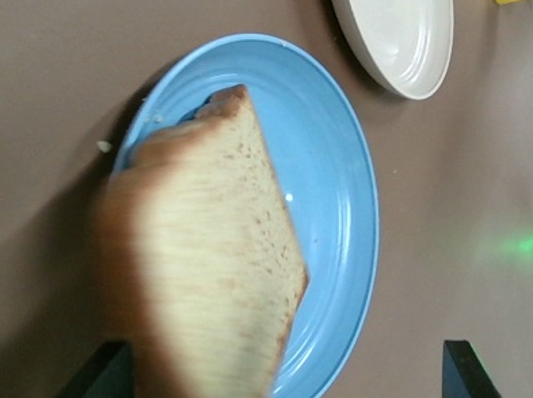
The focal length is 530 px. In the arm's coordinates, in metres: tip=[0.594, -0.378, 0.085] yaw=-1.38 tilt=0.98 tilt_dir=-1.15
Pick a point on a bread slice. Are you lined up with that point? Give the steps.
Bread slice: at (202, 268)
Going straight down, the gripper lands at: (188, 332)
Error right in the image ≈ 0.011 m
Error up in the image ≈ 0.022 m
Image right, in the arm's axes = (cos(yaw), sin(yaw)) = (cos(-1.38), sin(-1.38)) = (0.190, -0.982)
Image up, in the arm's axes = (-sin(yaw), cos(yaw)) = (0.982, 0.190)
Move = error right * image right + error up * image up = 0.011 * (0.190, -0.982) + 0.022 * (0.982, 0.190) = (0.024, -0.007) m
Target = tip + move = (0.594, -0.378) + (0.024, -0.007) = (0.618, -0.385) m
Distance to move = sqrt(0.024^2 + (-0.007)^2) = 0.025 m
Lined up (within 0.02 m)? 0.025 >= 0.02, so no
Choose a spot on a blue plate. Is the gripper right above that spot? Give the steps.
Blue plate: at (320, 155)
Going straight down, the gripper lands at: (188, 332)
Error right in the image ≈ 0.144 m
Error up in the image ≈ 0.078 m
Image right, in the arm's axes = (cos(yaw), sin(yaw)) = (cos(-1.38), sin(-1.38)) = (0.190, -0.982)
Image up, in the arm's axes = (-sin(yaw), cos(yaw)) = (0.982, 0.190)
Move = error right * image right + error up * image up = 0.144 * (0.190, -0.982) + 0.078 * (0.982, 0.190) = (0.104, -0.127) m
Target = tip + move = (0.594, -0.378) + (0.104, -0.127) = (0.698, -0.505) m
Distance to move = sqrt(0.104^2 + (-0.127)^2) = 0.164 m
Lined up (within 0.02 m)? 0.164 >= 0.02, so no
